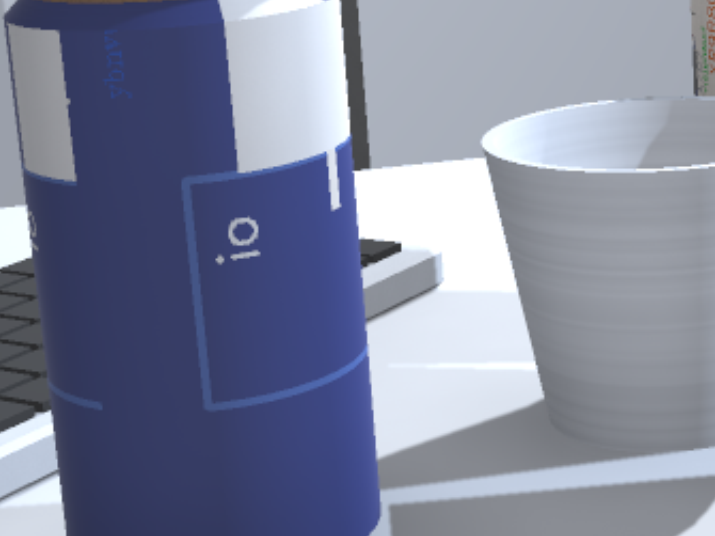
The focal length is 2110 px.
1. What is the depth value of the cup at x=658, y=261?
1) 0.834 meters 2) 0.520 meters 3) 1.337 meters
2) 0.520 meters
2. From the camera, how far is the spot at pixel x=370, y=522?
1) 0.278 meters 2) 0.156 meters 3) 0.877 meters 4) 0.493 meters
4) 0.493 meters
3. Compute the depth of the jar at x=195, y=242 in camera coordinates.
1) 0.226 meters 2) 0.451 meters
2) 0.451 meters
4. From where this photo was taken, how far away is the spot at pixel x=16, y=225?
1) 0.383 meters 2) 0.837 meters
2) 0.837 meters
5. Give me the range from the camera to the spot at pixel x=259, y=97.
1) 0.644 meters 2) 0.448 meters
2) 0.448 meters
